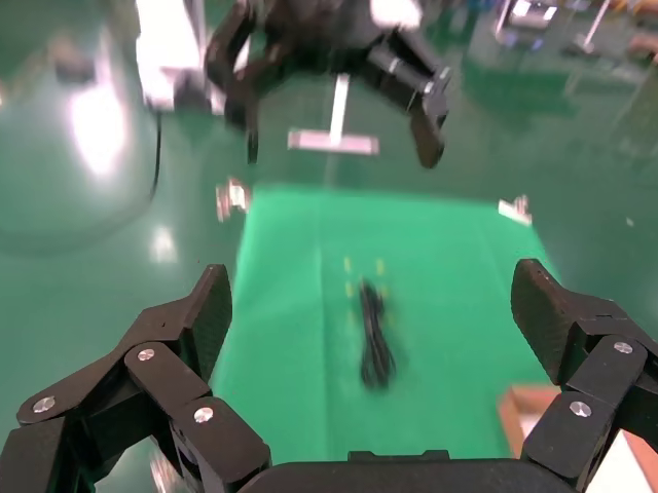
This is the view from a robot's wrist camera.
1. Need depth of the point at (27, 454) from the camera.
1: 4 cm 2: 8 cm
2
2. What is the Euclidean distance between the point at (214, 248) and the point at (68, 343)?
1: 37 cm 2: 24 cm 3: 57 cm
2
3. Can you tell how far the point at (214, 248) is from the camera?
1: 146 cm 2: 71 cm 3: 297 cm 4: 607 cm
2
